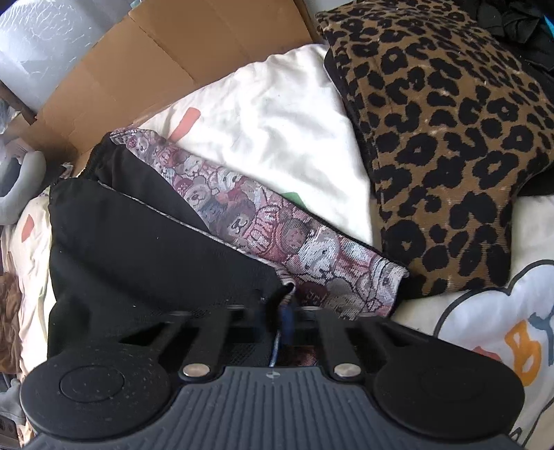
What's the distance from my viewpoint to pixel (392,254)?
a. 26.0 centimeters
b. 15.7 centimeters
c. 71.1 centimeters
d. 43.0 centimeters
b
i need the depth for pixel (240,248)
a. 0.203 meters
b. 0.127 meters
a
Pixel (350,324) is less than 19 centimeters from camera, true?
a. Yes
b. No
a
